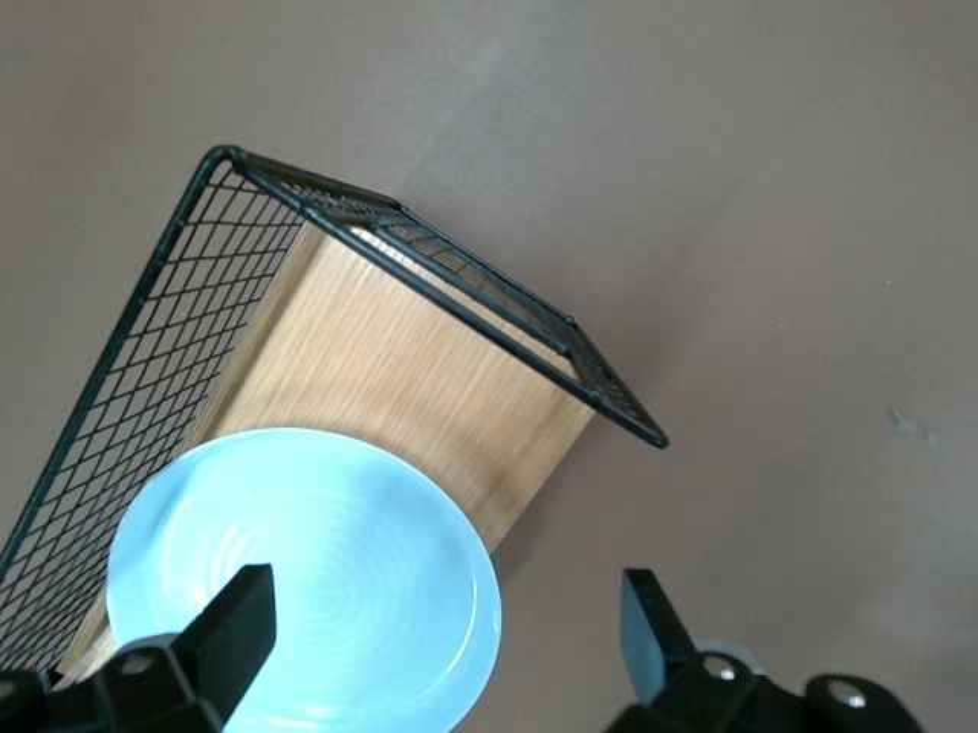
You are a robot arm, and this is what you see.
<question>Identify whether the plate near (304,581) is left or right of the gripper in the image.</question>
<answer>left</answer>
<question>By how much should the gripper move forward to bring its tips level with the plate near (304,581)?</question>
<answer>around 11.4cm</answer>
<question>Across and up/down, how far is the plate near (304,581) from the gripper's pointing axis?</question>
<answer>left by 7.8cm, down by 5.5cm</answer>
